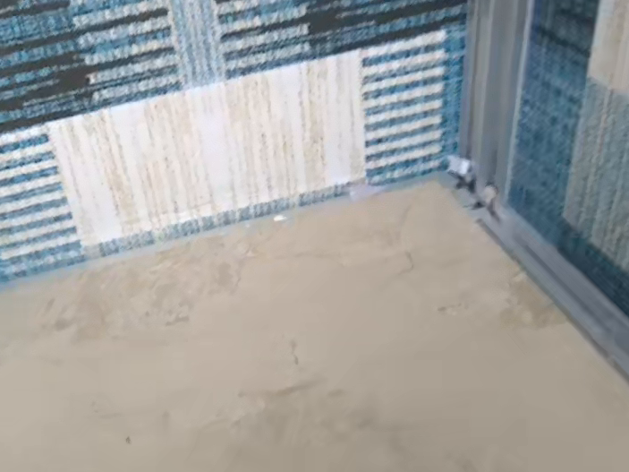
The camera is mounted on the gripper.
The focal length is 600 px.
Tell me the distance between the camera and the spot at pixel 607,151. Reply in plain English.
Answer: The spot at pixel 607,151 sits about 44.4 cm away.
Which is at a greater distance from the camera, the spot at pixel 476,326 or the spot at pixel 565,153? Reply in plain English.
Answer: The spot at pixel 565,153 is more distant.
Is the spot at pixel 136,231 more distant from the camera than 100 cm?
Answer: No
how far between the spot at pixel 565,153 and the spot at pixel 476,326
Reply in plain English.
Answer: approx 15.2 cm
